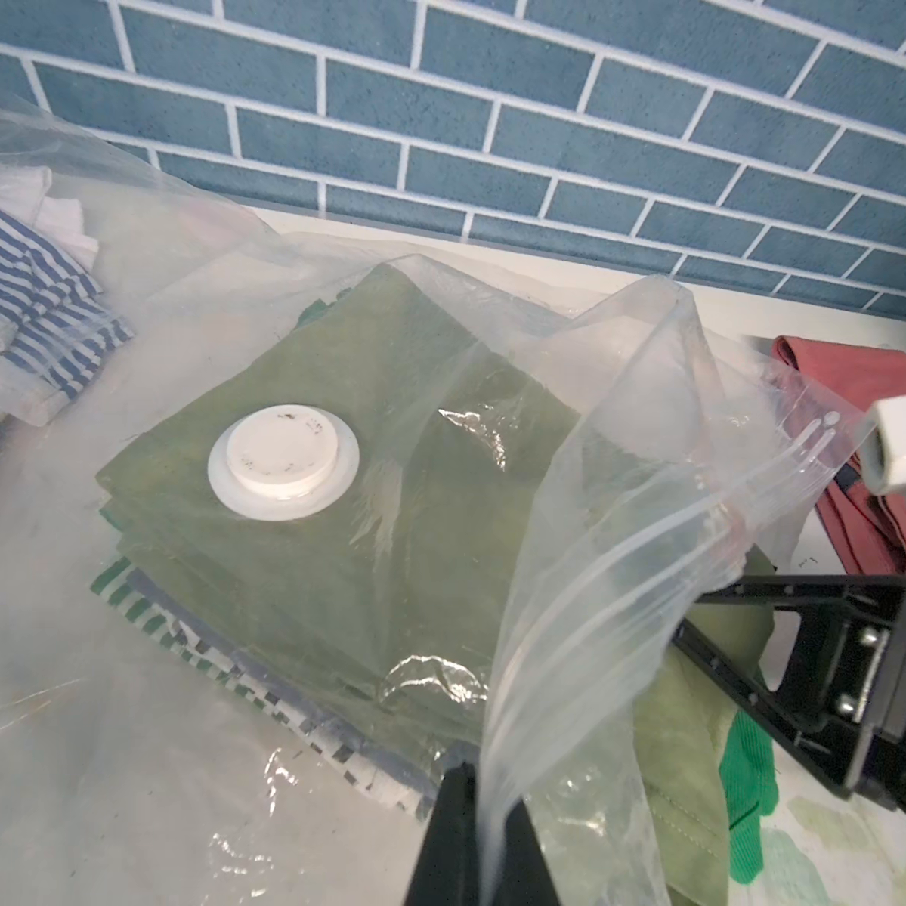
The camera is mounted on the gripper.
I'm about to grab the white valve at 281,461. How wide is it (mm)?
65 mm
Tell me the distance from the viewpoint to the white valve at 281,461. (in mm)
219 mm
